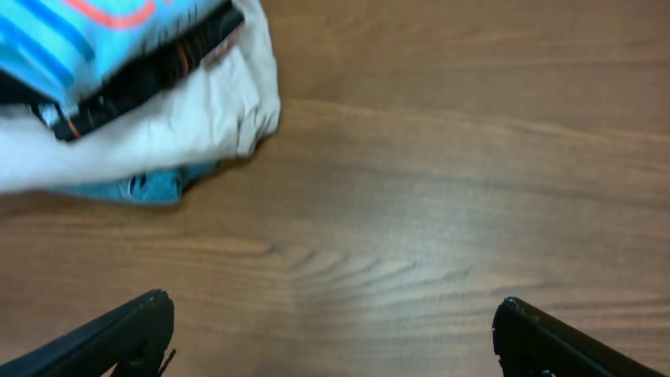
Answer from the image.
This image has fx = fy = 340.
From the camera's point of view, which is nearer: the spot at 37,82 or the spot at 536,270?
the spot at 37,82
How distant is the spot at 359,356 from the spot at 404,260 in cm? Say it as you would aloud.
nine centimetres
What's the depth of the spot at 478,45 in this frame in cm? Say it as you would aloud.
thirty-nine centimetres
